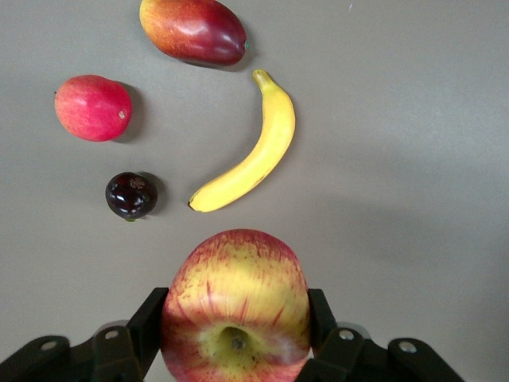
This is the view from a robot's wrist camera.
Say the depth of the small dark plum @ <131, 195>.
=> 37.1 centimetres
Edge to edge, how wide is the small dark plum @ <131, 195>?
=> 5.9 centimetres
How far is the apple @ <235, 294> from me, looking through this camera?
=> 12.4 centimetres
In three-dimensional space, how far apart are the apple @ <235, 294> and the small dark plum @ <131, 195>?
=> 28.8 centimetres
